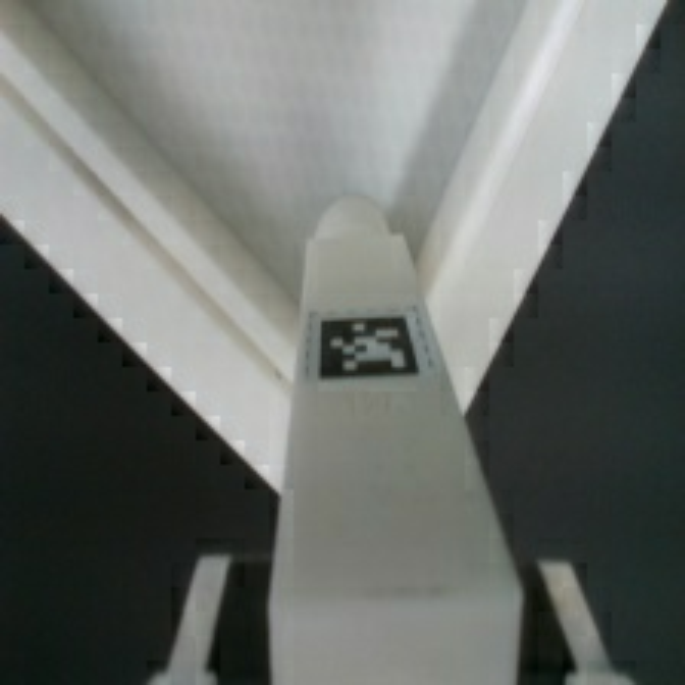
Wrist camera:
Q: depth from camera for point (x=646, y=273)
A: Close to 194 mm.
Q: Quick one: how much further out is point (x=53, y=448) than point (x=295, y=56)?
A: My estimate is 32 mm.
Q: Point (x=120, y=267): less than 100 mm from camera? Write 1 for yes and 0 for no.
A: 0
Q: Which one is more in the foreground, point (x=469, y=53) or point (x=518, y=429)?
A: Point (x=469, y=53), I think.
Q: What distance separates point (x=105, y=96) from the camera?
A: About 172 mm.
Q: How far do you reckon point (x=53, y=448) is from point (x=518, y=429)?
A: Roughly 198 mm in a straight line.
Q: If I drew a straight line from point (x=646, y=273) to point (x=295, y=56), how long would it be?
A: roughly 147 mm
